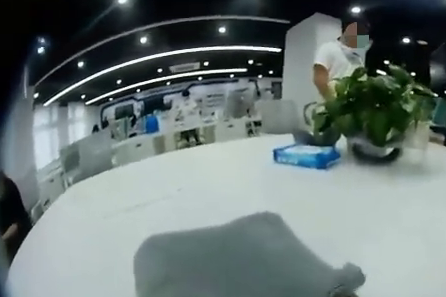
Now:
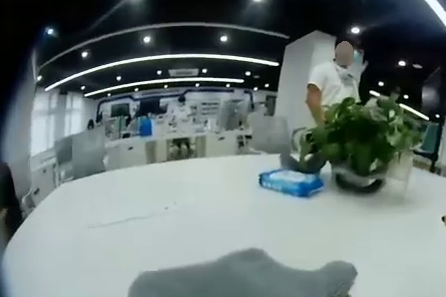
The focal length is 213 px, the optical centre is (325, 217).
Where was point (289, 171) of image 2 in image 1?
[304, 145]
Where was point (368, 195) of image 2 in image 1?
[386, 165]
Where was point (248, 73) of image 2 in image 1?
[251, 61]
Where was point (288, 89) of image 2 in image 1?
[293, 73]
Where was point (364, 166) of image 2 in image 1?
[381, 135]
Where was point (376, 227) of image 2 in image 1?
[398, 194]
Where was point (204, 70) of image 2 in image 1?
[206, 63]
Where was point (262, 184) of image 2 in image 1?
[277, 159]
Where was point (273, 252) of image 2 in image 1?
[294, 221]
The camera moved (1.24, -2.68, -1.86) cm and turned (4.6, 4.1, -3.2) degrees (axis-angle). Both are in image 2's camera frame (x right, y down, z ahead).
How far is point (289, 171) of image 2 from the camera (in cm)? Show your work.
Same point in image 1: (304, 145)
Lens distortion: small
Without the rotation = (304, 145) rotated by (-4.6, -4.1, 3.2) degrees = (293, 162)
Disparity in y = 162 − 171 = -9 px, too small to triangulate
Depth ≈ 64.4 cm
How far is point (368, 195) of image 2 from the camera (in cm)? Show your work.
Same point in image 1: (386, 165)
Lens distortion: small
Without the rotation = (386, 165) rotated by (-4.6, -4.1, 3.2) degrees = (371, 186)
Disparity in y = 186 − 195 = -9 px, too small to triangulate
Depth ≈ 66.1 cm
